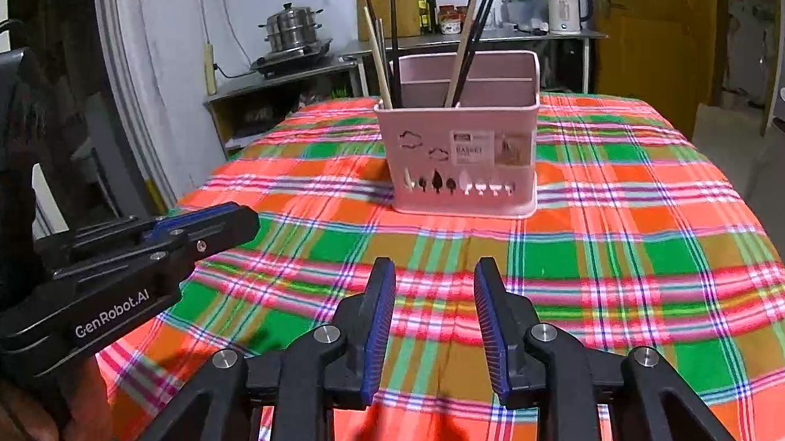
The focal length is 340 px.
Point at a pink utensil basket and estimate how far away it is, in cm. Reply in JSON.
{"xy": [466, 159], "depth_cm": 30.4}
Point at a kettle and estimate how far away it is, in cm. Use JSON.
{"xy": [565, 3], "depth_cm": 124.4}
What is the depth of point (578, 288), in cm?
23.3
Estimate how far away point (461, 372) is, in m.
0.190
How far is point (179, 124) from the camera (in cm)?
113.0
